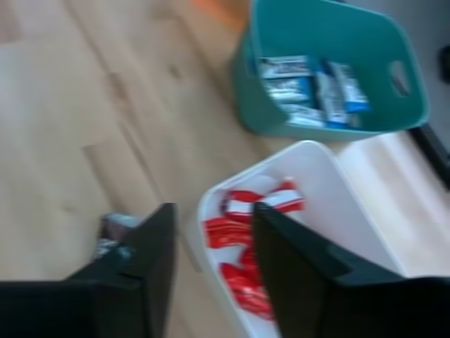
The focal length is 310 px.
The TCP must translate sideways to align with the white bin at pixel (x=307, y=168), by ten centimetres to the right.
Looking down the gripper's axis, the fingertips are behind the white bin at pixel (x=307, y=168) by seventeen centimetres.
